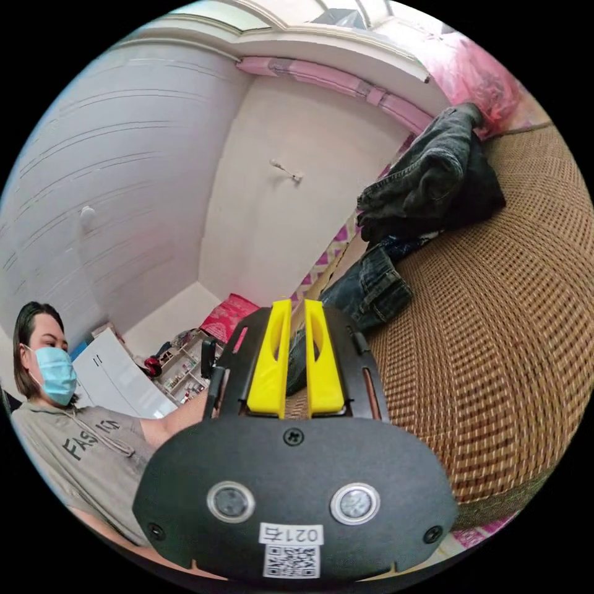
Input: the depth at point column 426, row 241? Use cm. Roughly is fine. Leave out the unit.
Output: 34
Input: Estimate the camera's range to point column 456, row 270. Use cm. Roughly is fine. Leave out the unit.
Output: 21
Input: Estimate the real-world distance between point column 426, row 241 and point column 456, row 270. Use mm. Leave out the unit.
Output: 161
